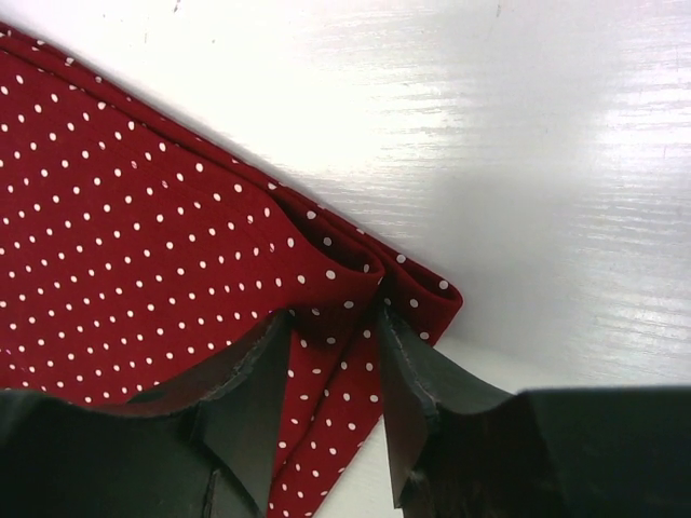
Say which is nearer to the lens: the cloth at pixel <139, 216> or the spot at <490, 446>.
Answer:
spot at <490, 446>
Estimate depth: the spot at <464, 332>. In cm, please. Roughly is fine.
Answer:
15
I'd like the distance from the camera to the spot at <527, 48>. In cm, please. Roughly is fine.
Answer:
11
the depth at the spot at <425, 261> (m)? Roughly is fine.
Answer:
0.15
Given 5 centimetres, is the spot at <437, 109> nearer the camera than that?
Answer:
nope
